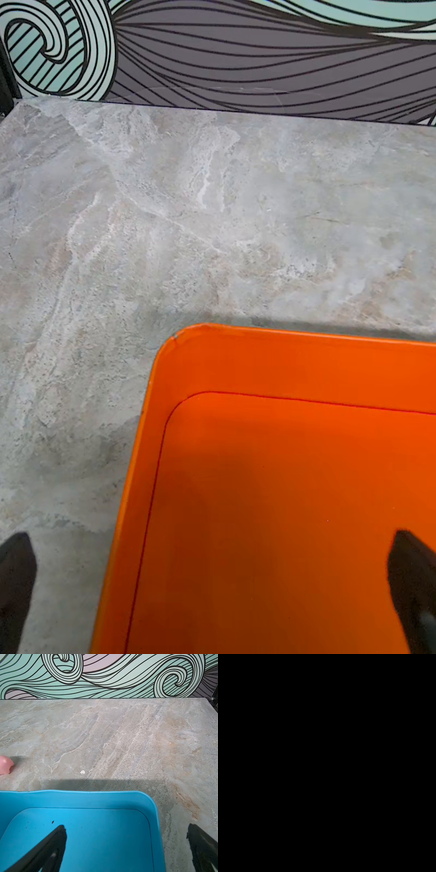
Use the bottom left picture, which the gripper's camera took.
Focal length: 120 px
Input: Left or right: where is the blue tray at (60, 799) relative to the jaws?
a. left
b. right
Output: a
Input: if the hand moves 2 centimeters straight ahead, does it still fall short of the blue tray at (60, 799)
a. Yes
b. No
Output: a
